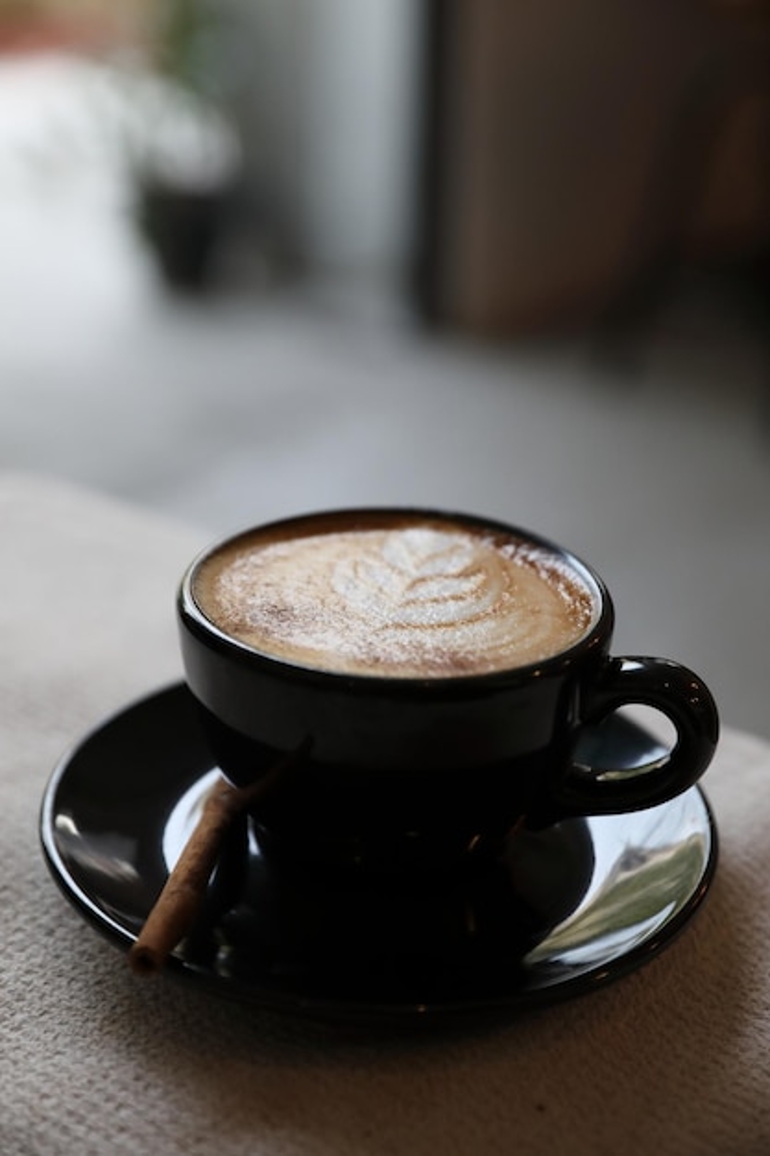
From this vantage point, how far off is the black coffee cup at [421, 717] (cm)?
approx. 44.2 centimeters
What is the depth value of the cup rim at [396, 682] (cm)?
approx. 43.9 centimeters
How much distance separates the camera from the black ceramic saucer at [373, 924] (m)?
approx. 0.457 meters
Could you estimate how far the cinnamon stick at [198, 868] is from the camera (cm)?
approx. 45.4 centimeters
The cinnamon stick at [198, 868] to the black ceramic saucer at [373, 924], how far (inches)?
approx. 1.6 inches
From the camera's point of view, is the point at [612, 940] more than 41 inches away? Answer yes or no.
no
